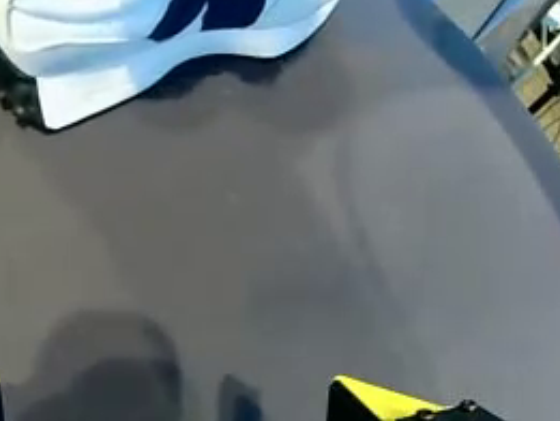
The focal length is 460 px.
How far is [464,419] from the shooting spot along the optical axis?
3.07 inches

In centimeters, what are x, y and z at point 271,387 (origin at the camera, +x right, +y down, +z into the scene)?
(-0.1, 9.0, 22.1)

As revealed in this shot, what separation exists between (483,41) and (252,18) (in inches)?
25.78

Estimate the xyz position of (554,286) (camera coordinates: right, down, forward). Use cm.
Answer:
(22.9, 5.9, 31.9)

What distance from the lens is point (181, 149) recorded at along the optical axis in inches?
10.17

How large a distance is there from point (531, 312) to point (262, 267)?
214 mm

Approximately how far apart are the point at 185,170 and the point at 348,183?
0.10 metres

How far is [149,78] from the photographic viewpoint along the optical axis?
0.26m

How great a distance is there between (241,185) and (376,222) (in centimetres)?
8.8

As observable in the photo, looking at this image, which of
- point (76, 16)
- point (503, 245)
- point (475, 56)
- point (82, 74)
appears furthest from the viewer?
point (475, 56)

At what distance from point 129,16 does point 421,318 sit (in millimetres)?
239

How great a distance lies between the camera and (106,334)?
205 millimetres

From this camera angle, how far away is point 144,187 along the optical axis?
242mm

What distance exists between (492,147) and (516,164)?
0.095 ft

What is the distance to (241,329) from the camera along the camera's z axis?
0.748ft

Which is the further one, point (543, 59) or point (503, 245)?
point (543, 59)

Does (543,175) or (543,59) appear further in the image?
(543,59)

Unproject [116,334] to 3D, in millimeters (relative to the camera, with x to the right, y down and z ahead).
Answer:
(-78, 61, 206)

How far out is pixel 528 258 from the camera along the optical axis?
12.53 inches

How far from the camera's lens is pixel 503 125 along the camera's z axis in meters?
0.37

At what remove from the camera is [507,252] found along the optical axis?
1.025 feet

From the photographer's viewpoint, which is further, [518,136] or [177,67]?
[518,136]

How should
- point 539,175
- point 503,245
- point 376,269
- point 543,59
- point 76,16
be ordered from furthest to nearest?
1. point 543,59
2. point 539,175
3. point 503,245
4. point 376,269
5. point 76,16
